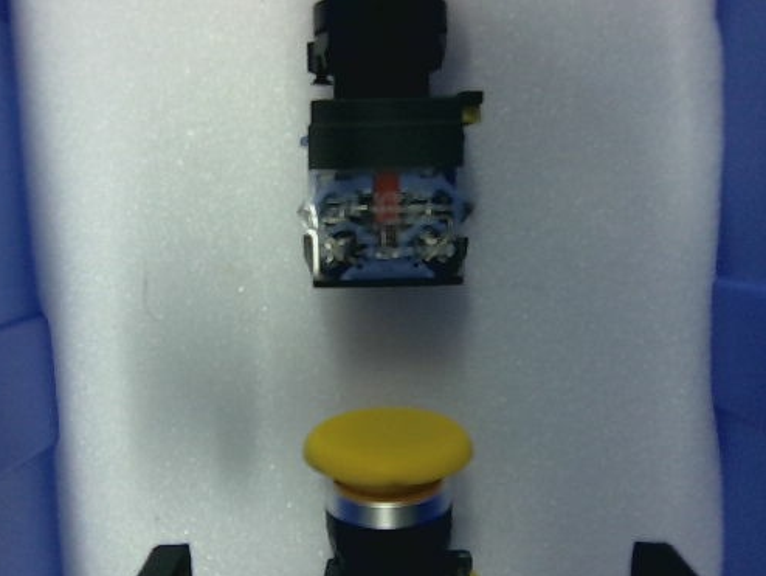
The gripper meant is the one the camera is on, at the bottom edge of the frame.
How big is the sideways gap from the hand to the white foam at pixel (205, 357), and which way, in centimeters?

Left by 5.3 cm

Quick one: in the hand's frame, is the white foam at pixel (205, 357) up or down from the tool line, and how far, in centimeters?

Up by 4.0 cm

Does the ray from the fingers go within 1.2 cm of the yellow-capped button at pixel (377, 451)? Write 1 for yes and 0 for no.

0

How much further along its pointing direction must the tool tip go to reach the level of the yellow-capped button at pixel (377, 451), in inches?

0.2 in

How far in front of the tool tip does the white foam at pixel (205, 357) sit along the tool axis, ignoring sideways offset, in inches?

1.1 in

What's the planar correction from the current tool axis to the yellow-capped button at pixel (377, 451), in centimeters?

Left by 0.9 cm, up by 2.3 cm

